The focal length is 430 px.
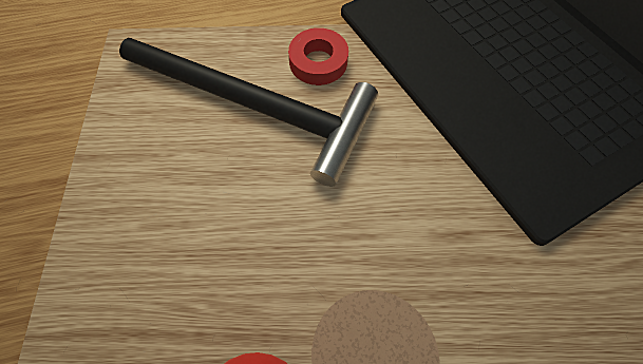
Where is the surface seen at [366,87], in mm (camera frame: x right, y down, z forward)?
(45, -95, 433)

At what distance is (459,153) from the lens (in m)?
0.428

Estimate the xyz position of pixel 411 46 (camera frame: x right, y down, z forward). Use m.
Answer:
(0.098, -0.149, 0.475)

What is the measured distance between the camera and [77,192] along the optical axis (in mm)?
408

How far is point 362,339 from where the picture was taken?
0.357m

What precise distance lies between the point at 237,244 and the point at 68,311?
150 millimetres

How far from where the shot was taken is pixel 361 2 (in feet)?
1.648

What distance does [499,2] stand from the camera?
0.504 metres

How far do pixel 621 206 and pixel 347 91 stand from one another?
278 millimetres

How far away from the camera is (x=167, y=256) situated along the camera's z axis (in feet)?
1.261

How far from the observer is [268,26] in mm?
500

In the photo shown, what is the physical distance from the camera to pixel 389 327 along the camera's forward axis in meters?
0.361
